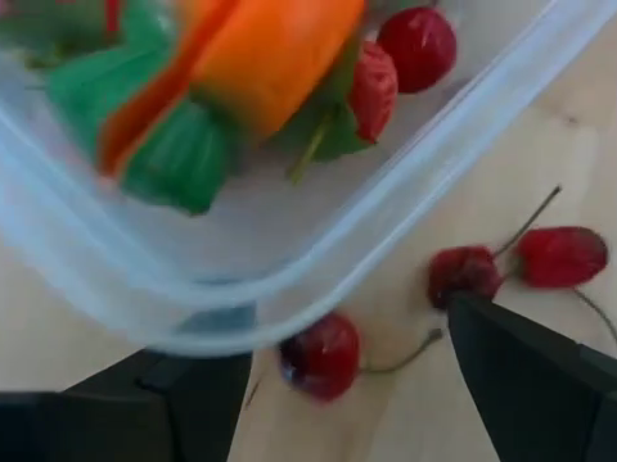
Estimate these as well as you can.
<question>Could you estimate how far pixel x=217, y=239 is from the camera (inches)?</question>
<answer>Around 4.9in.</answer>
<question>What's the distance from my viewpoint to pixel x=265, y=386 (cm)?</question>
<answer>Around 11.7cm.</answer>
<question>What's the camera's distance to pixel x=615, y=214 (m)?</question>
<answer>Its depth is about 0.135m.</answer>
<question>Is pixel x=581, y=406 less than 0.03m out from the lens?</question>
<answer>No</answer>
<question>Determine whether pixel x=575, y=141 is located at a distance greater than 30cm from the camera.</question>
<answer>No</answer>
